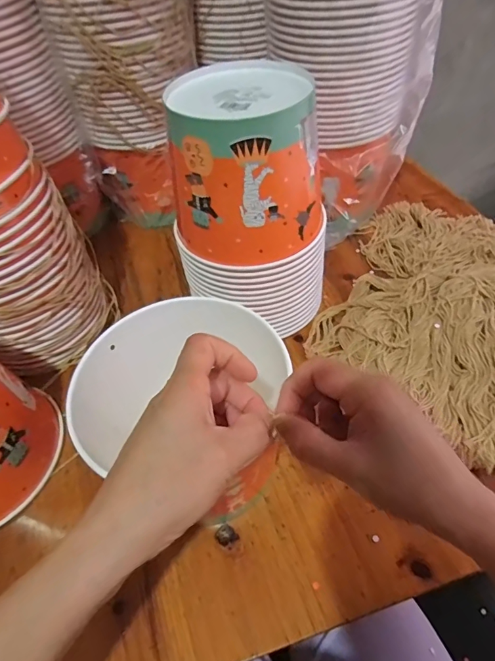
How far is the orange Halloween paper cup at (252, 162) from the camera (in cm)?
39.7
